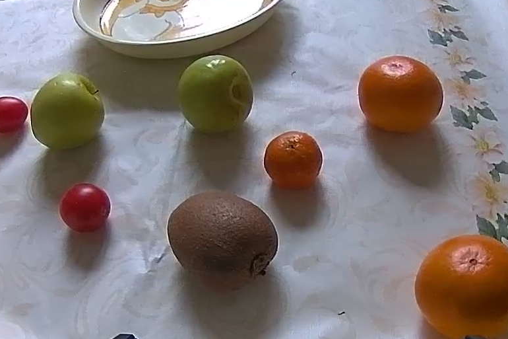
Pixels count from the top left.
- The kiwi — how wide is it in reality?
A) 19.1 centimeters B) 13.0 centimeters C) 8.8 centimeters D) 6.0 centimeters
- D
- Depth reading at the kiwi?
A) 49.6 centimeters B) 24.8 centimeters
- B
